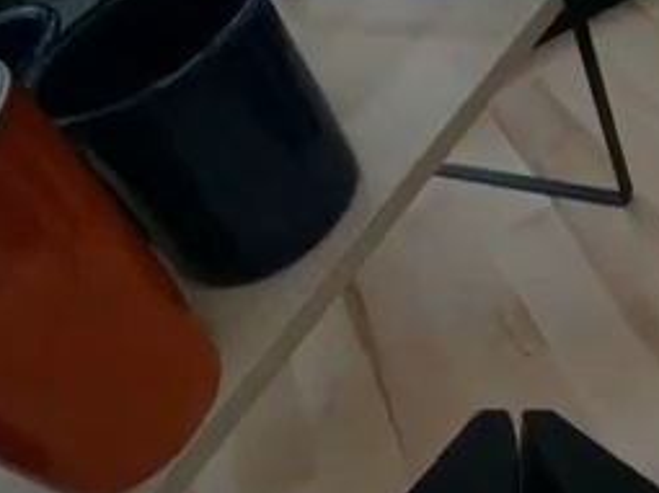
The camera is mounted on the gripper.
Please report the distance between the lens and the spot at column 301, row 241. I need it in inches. 12.8
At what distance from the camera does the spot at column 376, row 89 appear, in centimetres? 39.0
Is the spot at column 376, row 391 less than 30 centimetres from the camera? no
